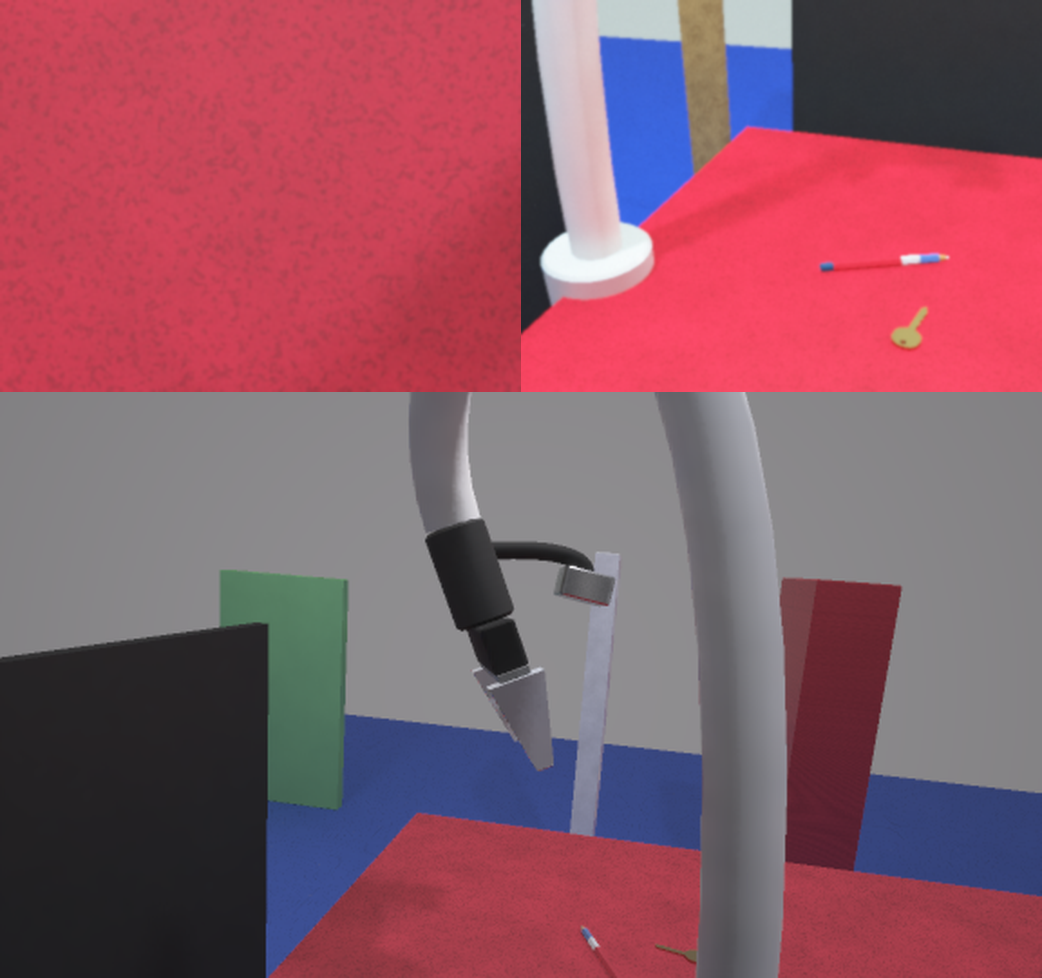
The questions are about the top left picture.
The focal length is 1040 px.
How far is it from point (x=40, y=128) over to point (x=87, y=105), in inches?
0.6 inches
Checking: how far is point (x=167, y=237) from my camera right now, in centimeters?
33.0 centimeters
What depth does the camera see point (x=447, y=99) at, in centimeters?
33.0 centimeters
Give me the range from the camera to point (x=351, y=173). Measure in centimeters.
33.1 centimeters
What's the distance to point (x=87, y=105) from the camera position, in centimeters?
32.5 centimeters
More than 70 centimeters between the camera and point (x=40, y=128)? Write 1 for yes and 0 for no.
0
